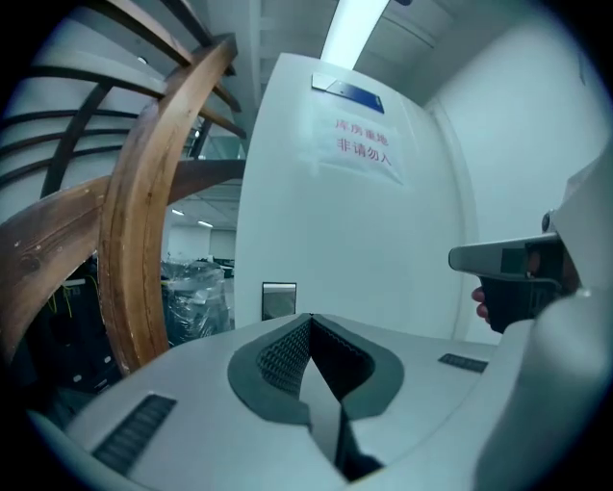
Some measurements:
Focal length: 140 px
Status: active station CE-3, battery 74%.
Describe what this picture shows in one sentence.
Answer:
A fisheye view over a gripper with dark, textured jaws shows a white door with a paper notice in red Chinese characters, a brown wooden frame on the left, and plastic-wrapped items in the background.
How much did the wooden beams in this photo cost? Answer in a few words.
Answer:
Can't tell from the photo.
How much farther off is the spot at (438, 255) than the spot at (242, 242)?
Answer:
0.15 m.
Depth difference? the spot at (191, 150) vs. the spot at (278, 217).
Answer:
1.51 m.
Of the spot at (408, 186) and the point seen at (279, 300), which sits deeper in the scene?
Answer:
The spot at (408, 186).
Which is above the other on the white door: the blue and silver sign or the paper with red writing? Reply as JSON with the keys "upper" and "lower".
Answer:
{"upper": "blue and silver sign", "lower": "paper with red writing"}
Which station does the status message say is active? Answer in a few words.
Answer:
CE-3
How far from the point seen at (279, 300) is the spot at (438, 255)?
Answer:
0.54 m.
